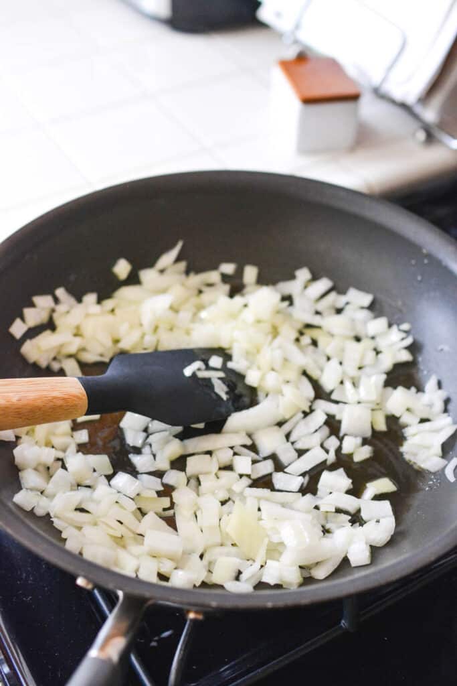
> Determine the physical width of the chopped onion piece at (307,461).
0.4 in
> How long is the chopped onion piece at (307,461) please?
1.0 in
> length the spatula black head at (166,388) please
[A] 4.1 in
[B] 8.2 in
[A] 4.1 in
